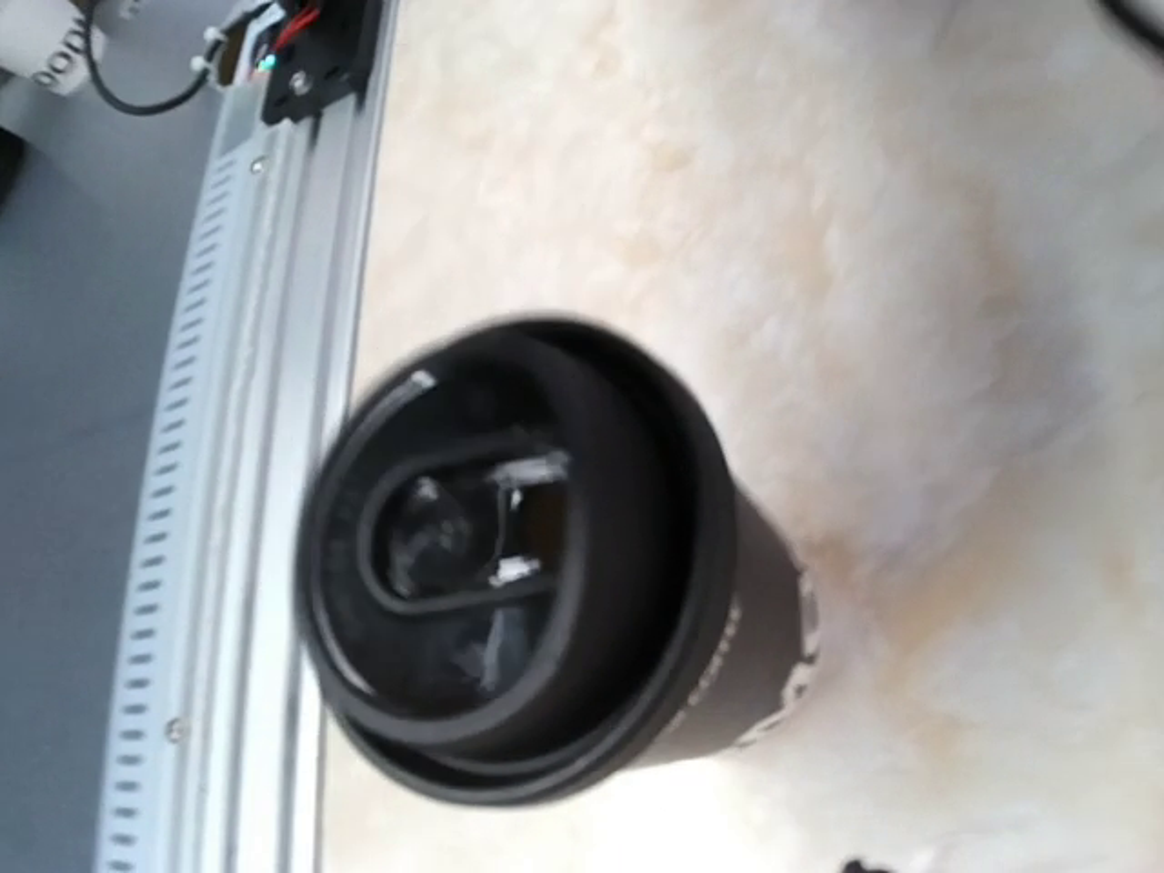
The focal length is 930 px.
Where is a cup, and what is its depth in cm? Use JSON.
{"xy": [548, 599], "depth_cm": 13.7}
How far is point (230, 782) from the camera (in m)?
0.325
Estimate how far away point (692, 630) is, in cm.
13.8
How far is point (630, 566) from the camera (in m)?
0.136
